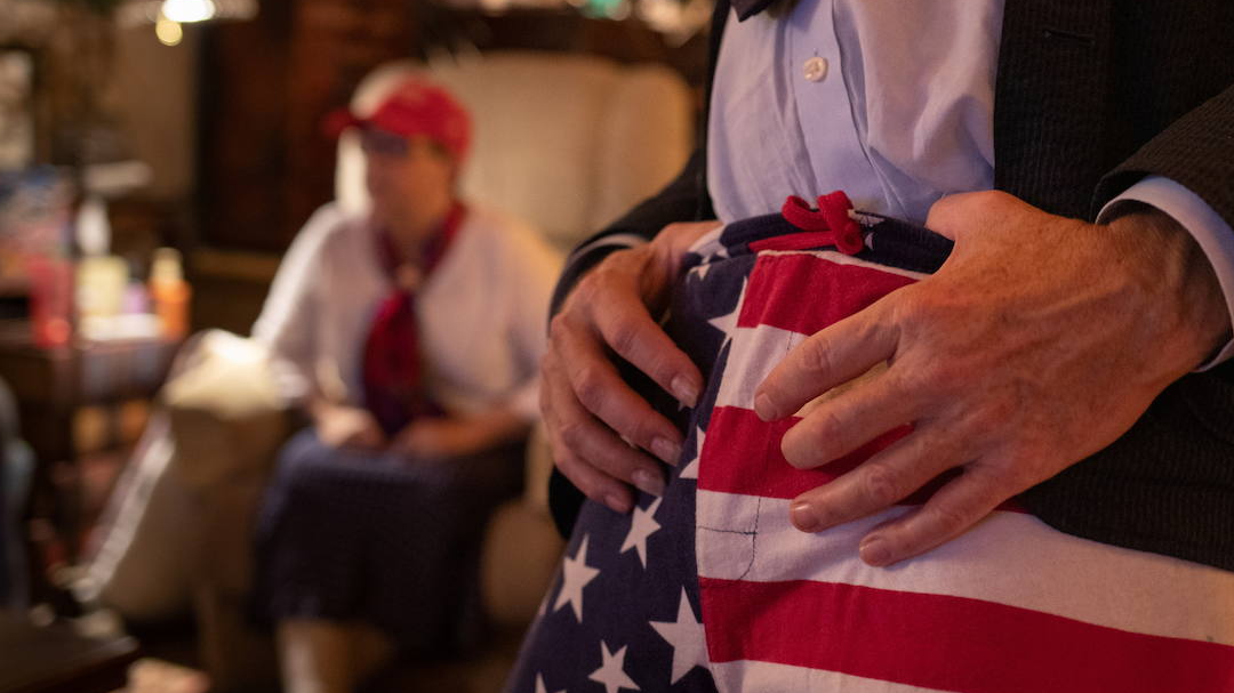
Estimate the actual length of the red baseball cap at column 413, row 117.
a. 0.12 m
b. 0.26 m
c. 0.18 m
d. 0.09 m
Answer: b. 0.26 m
